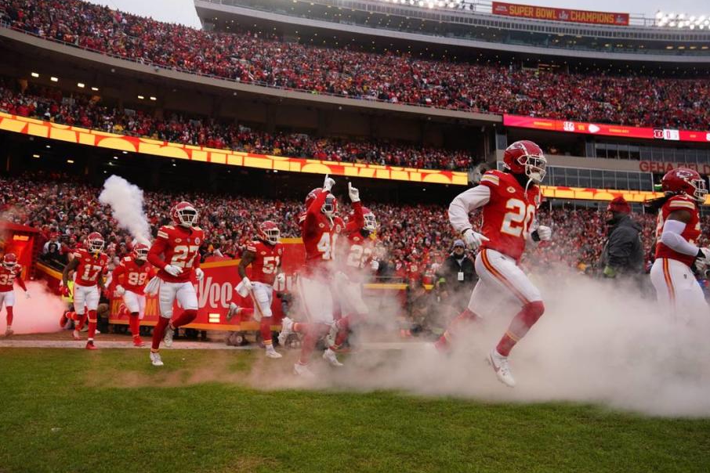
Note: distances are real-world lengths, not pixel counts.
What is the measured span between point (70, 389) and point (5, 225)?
15.8m

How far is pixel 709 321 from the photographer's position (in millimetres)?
5835

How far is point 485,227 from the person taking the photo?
5614 millimetres

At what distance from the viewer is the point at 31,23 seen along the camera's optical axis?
28.0 m

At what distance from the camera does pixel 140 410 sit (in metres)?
4.79

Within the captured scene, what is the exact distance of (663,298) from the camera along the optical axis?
5992 mm

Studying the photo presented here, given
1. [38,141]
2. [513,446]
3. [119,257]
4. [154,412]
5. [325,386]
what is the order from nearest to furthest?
[513,446], [154,412], [325,386], [119,257], [38,141]

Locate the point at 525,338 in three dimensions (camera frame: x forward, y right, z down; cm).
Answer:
(700, 243, 146)

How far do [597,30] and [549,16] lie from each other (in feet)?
16.6

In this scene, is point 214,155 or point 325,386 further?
point 214,155

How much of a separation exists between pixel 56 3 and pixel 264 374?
35.2 m

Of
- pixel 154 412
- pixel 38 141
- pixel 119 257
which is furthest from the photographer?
pixel 38 141

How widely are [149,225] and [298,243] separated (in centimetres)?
1532

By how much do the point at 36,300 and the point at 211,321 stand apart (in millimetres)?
7573

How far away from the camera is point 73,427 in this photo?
4.18 metres

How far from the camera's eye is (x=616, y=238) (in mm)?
7580

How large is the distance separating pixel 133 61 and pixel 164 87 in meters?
3.76

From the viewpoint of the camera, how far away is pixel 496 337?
23.7ft

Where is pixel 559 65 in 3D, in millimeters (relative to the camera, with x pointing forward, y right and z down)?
(50455, 20951, -17579)

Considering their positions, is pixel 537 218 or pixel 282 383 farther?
pixel 537 218

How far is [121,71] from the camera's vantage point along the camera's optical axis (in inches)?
1191

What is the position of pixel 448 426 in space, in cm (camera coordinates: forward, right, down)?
(431, 82, 167)
